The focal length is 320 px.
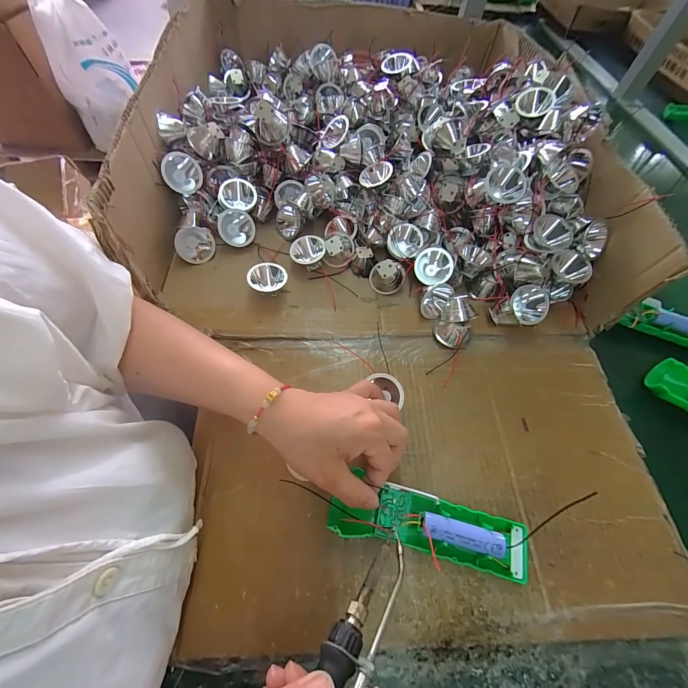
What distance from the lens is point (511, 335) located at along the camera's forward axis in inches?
14.35

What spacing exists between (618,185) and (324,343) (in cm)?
34.8

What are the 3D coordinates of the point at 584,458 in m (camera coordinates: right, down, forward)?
(0.227, 0.108, 0.300)

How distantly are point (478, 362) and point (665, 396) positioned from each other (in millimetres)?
184

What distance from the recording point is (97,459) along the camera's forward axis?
0.632ft

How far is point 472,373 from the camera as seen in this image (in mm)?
349

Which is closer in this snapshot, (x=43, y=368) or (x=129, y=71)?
(x=43, y=368)

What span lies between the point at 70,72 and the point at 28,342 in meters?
1.369

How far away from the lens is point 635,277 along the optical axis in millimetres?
314

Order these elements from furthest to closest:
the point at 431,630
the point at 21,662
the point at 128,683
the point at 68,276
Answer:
1. the point at 431,630
2. the point at 68,276
3. the point at 128,683
4. the point at 21,662

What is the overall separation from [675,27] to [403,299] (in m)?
0.706

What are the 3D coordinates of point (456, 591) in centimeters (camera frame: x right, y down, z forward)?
(8.9, 19.6, 25.2)

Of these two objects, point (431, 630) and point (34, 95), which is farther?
point (34, 95)

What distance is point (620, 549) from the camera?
0.262 m

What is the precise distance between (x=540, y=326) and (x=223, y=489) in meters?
0.377

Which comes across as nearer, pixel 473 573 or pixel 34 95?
pixel 473 573

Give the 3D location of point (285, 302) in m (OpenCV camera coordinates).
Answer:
(-0.069, -0.049, 0.373)

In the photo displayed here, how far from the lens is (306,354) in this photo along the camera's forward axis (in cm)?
35.2

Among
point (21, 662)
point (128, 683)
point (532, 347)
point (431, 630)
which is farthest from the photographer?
point (532, 347)

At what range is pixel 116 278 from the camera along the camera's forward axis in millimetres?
233

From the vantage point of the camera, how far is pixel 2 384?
146 mm

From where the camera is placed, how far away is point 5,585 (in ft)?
0.452

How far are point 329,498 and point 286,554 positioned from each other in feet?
0.189
